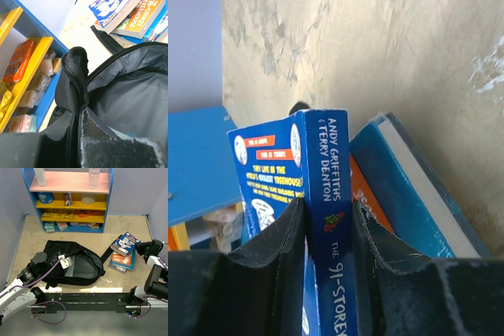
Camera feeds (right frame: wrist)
### What distance is there between the blue book at pixel <328, 210> and point <359, 120>?
a) 8.9 centimetres
b) 13.1 centimetres
b) 13.1 centimetres

### What distance is there between point <280, 48> and point <310, 253>?
a) 24.8 centimetres
b) 11.6 centimetres
c) 5.4 centimetres
d) 2.5 centimetres
a) 24.8 centimetres

### What distance is there between point <321, 274> and point <249, 254>?
a) 5.5 centimetres
b) 20.1 centimetres
c) 13.1 centimetres
d) 8.5 centimetres
a) 5.5 centimetres

### What distance is there between point <310, 216> and point <193, 185>?
a) 94.4 centimetres
b) 162.9 centimetres
c) 54.8 centimetres
d) 31.8 centimetres
d) 31.8 centimetres

### Report the depth value at the blue book at pixel <328, 210>.
a) 12.3 centimetres
b) 34.4 centimetres
c) 20.5 centimetres
a) 12.3 centimetres

### In this picture, how far from the camera is point <193, 185>?
a) 37.9 centimetres
b) 78.6 centimetres
a) 37.9 centimetres

### does point <310, 253> sit closer to the lens than point <359, 120> does
a) Yes
b) No
a) Yes

### What's the camera's distance to point <249, 254>?
a) 15.3 centimetres
b) 31.2 centimetres
c) 63.6 centimetres
d) 7.5 centimetres
d) 7.5 centimetres

